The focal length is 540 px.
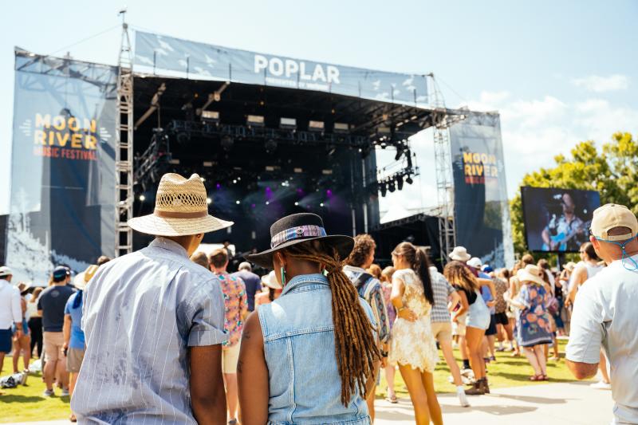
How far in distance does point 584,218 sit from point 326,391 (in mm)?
20478

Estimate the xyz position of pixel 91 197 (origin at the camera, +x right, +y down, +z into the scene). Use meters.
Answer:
(-5.89, -0.39, 13.86)

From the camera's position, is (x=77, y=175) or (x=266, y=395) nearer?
(x=266, y=395)

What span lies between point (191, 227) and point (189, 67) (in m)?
13.9

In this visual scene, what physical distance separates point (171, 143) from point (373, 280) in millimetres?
19271

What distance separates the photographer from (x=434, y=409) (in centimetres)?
443

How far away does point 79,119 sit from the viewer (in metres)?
13.8

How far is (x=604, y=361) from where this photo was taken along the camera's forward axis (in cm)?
614

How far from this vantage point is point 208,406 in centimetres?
176

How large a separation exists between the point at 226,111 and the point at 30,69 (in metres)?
7.81

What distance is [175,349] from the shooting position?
1.74 meters

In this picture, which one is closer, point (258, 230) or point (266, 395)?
point (266, 395)

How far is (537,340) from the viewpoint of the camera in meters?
7.34

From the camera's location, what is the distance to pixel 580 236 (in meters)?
19.2

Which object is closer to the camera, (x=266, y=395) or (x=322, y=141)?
(x=266, y=395)

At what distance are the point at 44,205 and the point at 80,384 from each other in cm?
1302

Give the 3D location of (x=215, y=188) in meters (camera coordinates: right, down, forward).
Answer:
(-4.86, -1.13, 25.19)

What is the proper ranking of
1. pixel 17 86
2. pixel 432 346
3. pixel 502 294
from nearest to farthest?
pixel 432 346 → pixel 502 294 → pixel 17 86

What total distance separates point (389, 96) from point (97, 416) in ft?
55.3

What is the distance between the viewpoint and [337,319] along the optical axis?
69.8 inches

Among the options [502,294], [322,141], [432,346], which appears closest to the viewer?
[432,346]

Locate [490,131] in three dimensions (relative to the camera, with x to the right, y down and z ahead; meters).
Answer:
(6.57, -3.11, 20.47)

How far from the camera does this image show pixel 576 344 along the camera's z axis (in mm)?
2195
